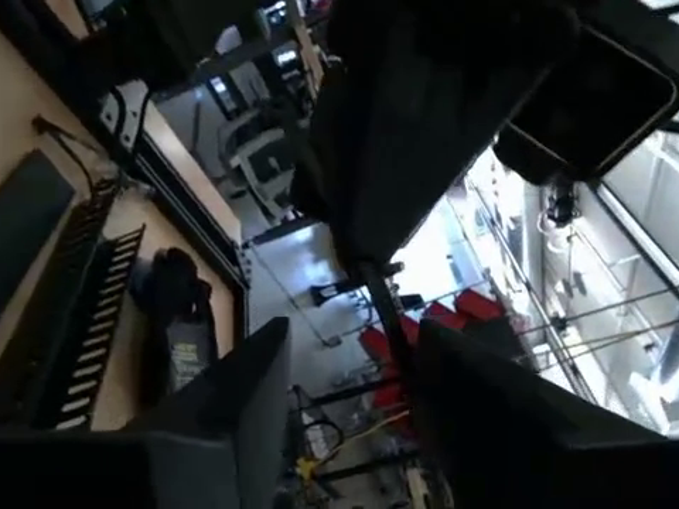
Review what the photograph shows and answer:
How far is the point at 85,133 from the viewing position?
453mm

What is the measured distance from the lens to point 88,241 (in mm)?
366

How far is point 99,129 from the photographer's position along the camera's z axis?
0.46 meters

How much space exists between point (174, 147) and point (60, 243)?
0.32 metres

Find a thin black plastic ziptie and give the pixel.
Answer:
(391, 323)

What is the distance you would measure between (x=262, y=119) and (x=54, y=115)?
6.954 feet

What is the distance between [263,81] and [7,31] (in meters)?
2.36

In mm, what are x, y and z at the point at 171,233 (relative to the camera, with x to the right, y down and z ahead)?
(-215, -26, 571)

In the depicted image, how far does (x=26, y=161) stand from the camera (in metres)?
0.36

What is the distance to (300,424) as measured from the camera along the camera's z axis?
2.57m

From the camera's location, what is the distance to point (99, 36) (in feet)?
1.43

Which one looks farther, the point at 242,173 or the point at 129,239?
the point at 242,173

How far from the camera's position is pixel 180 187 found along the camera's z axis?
23.78 inches

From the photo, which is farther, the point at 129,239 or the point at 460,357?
the point at 129,239

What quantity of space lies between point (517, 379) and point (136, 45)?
0.48 meters

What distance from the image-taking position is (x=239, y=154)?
231.9 cm

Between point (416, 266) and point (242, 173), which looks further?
point (416, 266)

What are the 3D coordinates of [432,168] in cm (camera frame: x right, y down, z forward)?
(2.6, -2.4, 12.9)
